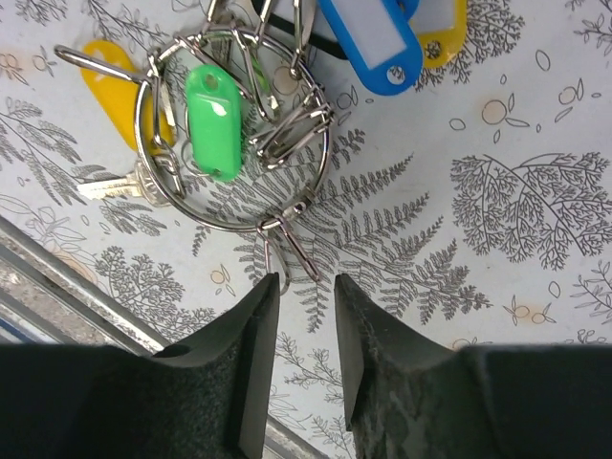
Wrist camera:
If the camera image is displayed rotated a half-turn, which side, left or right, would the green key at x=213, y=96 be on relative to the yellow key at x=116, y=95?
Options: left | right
left

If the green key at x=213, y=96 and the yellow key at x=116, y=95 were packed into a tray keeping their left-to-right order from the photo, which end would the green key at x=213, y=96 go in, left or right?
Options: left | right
right

